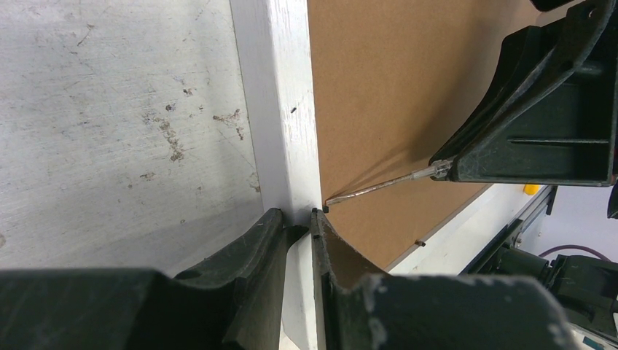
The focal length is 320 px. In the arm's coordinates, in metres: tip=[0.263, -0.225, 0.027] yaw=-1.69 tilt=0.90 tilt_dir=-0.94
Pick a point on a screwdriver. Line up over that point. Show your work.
Screwdriver: pixel (436, 170)
Going straight down, the gripper lands at: (296, 214)
Error right in the picture ≈ 0.087 m
Error up in the picture ≈ 0.009 m
Picture right, in the arm's axes = (cos(yaw), sin(yaw)) = (cos(-1.69), sin(-1.69)) = (-0.119, -0.993)
Picture up, in the arm's axes = (-sin(yaw), cos(yaw)) = (0.993, -0.119)
Move = error right × picture right + error up × picture up = 0.087 × (-0.119, -0.993) + 0.009 × (0.993, -0.119) = (-0.001, -0.087) m
New position = tip + move = (0.263, -0.225) + (-0.001, -0.087) = (0.262, -0.312) m
Length of the move = √((-0.001)² + (-0.087)²) = 0.087 m
Lined up to begin with (within 0.02 m)? 0.087 ≥ 0.02, so no
